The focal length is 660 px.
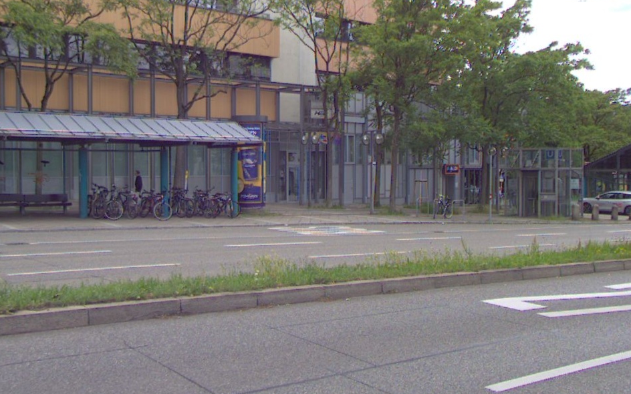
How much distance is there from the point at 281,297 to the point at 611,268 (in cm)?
669

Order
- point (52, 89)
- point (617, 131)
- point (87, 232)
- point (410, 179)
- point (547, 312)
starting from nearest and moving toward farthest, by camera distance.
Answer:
point (547, 312)
point (87, 232)
point (52, 89)
point (410, 179)
point (617, 131)

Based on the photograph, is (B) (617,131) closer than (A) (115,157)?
No

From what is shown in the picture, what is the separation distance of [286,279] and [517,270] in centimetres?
430

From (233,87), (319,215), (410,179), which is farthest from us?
(410,179)

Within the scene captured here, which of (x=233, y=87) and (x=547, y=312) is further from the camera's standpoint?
(x=233, y=87)

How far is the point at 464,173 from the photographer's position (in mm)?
54298

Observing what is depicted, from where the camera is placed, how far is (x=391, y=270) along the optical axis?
900 cm

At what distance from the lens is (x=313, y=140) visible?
42.8 metres

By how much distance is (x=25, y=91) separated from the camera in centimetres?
3004

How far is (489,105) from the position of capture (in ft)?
133

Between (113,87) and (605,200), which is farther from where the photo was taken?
(605,200)

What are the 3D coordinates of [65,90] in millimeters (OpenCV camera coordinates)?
(-12333, -5066, 31237)

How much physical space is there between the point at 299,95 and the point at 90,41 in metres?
18.2

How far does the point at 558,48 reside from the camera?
44846 millimetres

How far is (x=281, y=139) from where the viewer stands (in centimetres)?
4125

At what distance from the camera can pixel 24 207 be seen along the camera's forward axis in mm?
22726

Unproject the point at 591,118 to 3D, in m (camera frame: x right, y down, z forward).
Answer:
(22.43, -6.27, 57.14)

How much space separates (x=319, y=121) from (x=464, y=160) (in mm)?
18868

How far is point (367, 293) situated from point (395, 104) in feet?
85.9

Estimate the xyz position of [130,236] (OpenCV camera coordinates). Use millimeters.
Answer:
(-4685, 975, 16203)

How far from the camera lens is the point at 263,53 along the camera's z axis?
40.5 m

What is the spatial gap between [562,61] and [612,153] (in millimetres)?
7353
